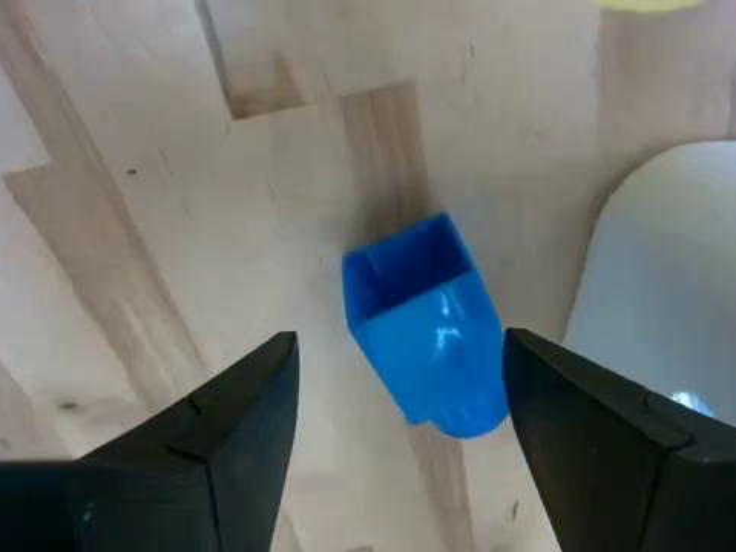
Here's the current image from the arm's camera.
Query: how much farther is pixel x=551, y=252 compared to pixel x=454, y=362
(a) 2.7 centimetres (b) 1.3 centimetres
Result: a
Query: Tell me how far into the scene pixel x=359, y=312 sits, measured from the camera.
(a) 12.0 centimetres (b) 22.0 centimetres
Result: a
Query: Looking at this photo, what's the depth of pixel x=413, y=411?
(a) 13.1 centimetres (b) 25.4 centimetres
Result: a
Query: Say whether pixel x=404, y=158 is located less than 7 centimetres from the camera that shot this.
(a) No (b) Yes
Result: a
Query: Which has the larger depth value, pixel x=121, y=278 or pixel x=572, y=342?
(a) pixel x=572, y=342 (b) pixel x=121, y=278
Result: a
